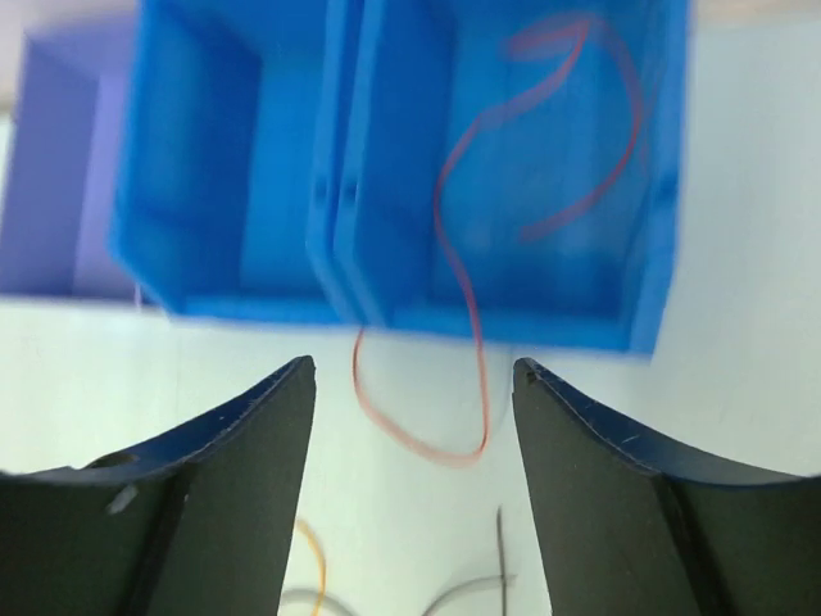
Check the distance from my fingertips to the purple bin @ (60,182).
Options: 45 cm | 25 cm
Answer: 45 cm
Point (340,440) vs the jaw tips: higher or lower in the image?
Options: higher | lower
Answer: lower
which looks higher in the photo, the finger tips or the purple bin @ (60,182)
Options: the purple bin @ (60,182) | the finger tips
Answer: the purple bin @ (60,182)
